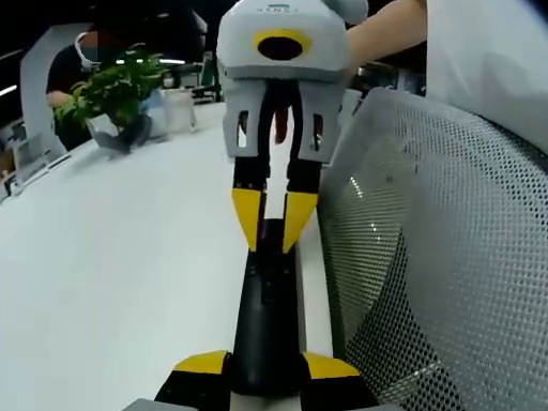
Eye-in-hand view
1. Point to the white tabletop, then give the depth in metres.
<97, 286>, 0.151 m
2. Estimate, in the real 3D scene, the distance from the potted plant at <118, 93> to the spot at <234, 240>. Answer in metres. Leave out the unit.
0.581
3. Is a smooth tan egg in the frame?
nope
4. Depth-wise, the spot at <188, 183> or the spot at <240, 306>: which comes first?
spot at <240, 306>
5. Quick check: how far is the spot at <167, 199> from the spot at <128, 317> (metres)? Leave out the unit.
0.177
